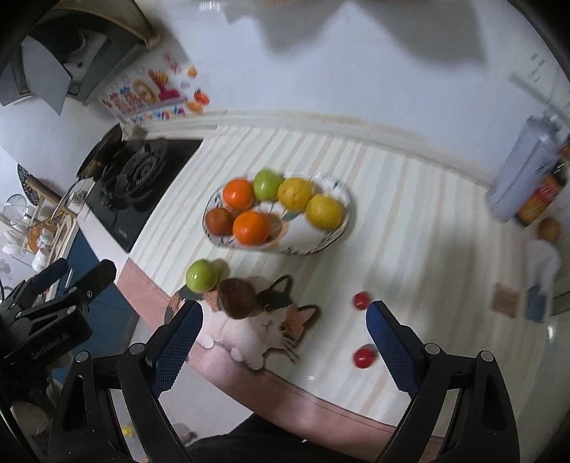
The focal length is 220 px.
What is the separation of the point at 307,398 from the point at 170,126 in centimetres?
94.8

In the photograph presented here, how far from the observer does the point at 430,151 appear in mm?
345

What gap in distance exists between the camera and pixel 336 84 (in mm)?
334

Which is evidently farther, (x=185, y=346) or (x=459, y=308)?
(x=459, y=308)

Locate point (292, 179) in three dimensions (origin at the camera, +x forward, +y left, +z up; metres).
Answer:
(0.351, -0.014, 0.102)

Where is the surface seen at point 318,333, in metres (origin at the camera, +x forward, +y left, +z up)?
(0.309, -0.053, -0.138)

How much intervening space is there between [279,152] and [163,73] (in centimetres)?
46.1

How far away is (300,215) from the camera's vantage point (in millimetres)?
389

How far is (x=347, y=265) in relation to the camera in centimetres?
34.0

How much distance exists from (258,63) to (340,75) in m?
0.176

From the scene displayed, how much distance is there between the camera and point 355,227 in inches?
14.22

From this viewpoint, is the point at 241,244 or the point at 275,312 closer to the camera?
the point at 275,312

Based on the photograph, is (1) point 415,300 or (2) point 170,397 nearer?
(1) point 415,300

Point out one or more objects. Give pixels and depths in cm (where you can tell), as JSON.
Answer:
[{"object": "bottle", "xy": [541, 192]}, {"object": "pale jug", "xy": [524, 177]}, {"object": "mat", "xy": [263, 331], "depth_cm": 33.3}, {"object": "dish", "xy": [320, 245], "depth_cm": 34.2}, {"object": "green apple", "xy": [201, 276], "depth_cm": 35.0}]

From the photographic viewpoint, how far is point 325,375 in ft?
0.917

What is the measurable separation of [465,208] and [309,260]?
326 mm

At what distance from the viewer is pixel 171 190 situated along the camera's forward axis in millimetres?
539

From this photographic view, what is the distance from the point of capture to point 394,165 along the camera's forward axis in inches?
15.29
